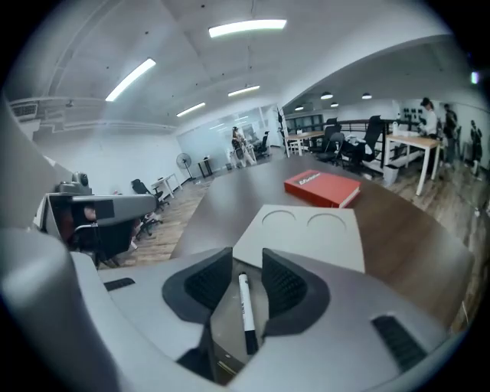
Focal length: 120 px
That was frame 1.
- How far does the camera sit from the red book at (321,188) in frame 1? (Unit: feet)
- 1.1 ft.
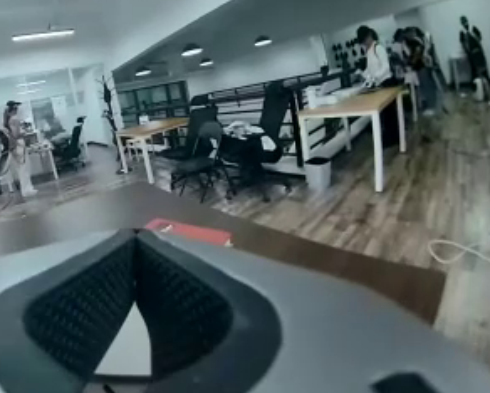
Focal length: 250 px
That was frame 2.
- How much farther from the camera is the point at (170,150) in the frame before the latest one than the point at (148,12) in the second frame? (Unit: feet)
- 4.9 ft.
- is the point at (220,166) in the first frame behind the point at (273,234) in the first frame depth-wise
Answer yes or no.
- Yes.
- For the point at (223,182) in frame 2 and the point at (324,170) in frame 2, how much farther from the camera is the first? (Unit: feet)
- 1.8 ft.
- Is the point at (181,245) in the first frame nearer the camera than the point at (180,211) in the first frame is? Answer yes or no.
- Yes.
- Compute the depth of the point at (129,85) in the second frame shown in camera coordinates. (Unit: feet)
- 15.3 ft.
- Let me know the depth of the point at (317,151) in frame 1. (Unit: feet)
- 7.1 ft.
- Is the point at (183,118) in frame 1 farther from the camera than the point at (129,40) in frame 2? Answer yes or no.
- Yes.
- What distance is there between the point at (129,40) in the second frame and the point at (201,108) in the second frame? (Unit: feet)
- 7.9 ft.
